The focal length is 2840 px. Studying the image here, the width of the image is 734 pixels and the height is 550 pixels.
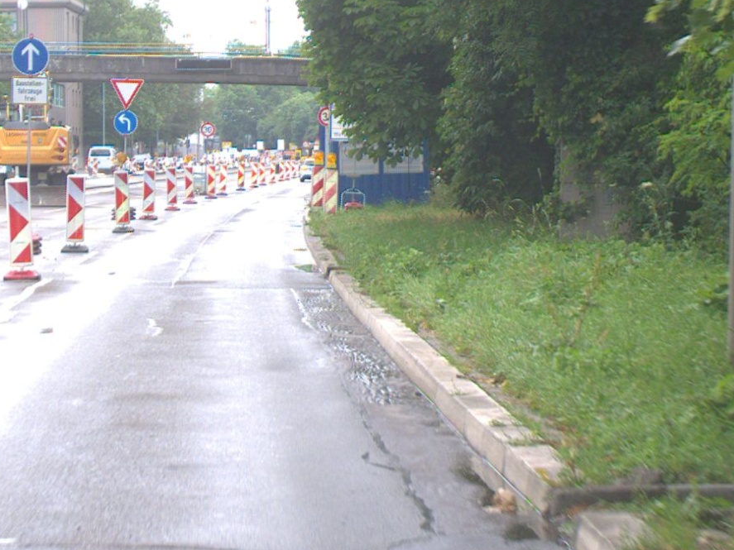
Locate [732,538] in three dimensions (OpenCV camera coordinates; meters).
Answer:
(1.33, 0.96, 10.46)

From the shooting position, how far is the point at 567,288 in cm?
2202

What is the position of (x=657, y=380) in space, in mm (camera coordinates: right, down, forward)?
(1611, 579, 15905)

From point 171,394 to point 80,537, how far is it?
22.4 feet

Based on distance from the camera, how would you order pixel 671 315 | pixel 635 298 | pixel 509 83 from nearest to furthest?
1. pixel 671 315
2. pixel 635 298
3. pixel 509 83

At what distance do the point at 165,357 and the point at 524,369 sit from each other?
13.9ft

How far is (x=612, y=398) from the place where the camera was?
14.8 m

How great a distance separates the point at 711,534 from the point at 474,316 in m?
12.4

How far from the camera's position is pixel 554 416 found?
15188mm

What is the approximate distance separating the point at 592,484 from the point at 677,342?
568cm

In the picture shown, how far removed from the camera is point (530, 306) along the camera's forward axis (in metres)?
22.3

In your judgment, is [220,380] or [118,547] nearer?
[118,547]

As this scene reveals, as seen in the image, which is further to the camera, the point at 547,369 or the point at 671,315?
the point at 671,315

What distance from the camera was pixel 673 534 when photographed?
10007mm

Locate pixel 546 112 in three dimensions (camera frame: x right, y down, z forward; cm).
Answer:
(262, -237, 4158)

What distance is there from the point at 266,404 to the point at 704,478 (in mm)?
5893

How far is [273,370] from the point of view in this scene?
2013 cm

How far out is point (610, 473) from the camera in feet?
40.0

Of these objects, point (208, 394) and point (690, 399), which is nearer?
point (690, 399)

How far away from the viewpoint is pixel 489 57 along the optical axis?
40.2 m

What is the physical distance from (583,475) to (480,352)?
7.67m

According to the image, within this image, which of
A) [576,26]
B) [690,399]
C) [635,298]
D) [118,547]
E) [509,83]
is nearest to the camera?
[118,547]

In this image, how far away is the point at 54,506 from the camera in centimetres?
1223
